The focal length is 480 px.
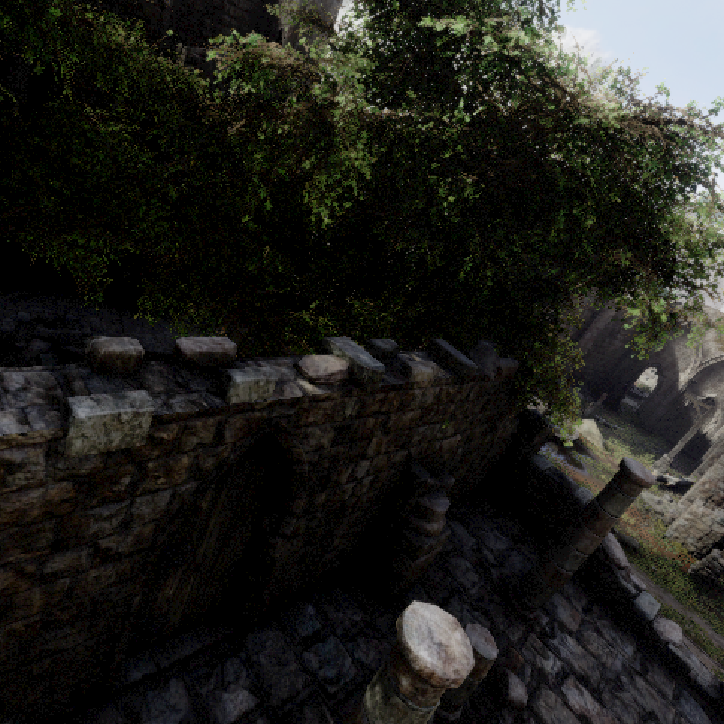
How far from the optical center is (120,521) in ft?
14.0

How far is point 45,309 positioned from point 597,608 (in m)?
17.2

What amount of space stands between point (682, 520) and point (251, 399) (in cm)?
2243

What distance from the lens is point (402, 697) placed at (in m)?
3.95

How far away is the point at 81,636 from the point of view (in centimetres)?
491

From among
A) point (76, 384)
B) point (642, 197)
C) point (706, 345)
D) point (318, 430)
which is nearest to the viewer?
point (76, 384)

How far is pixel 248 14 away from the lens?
831 inches

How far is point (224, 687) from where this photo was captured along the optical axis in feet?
22.2

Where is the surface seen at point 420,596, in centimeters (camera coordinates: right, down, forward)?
(110, 456, 990)

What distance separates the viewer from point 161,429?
3962 mm

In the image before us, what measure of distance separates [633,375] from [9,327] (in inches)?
1607

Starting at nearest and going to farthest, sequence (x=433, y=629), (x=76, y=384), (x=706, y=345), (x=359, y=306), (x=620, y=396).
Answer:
1. (x=76, y=384)
2. (x=433, y=629)
3. (x=359, y=306)
4. (x=706, y=345)
5. (x=620, y=396)

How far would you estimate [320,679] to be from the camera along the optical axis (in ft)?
24.7

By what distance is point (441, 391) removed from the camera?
7.65 m

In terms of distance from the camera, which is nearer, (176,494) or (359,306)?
(176,494)

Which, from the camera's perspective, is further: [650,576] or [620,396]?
[620,396]

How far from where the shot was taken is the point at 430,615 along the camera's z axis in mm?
4115

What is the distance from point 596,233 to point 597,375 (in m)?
35.4

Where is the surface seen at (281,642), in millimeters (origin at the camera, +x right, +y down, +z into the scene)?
(-1284, 4320, 7701)

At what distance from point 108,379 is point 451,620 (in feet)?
11.4

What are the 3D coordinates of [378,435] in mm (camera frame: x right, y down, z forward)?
(208, 1017, 6947)

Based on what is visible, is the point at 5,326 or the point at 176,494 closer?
the point at 176,494

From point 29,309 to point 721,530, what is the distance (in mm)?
26277
